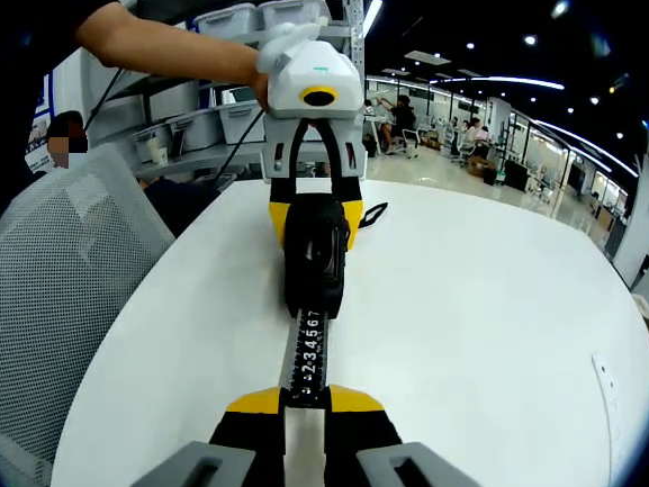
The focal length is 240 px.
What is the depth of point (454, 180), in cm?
298.7
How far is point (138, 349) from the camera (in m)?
0.17
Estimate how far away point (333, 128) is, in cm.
17.9
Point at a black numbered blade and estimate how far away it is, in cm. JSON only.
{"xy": [307, 382], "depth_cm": 12.3}
